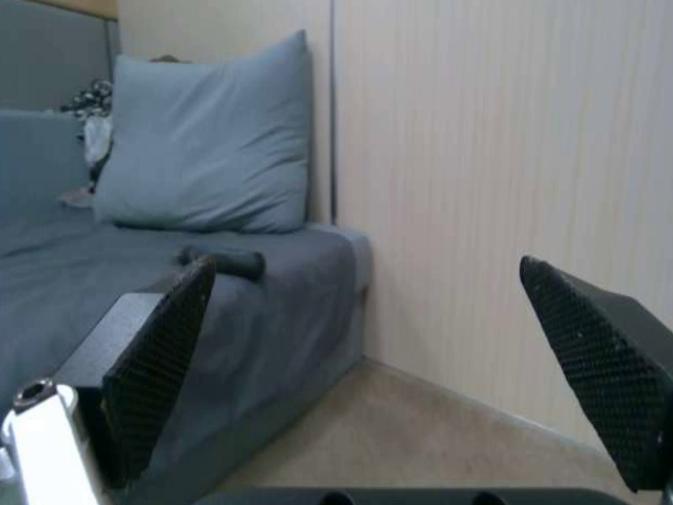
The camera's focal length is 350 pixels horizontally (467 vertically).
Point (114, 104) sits 1.09 m from the camera.
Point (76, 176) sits 1.40 m from the camera.
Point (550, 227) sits 0.72 m from the camera.
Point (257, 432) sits 0.71 m from the camera.
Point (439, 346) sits 0.91 m from the camera.
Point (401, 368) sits 0.99 m from the camera.
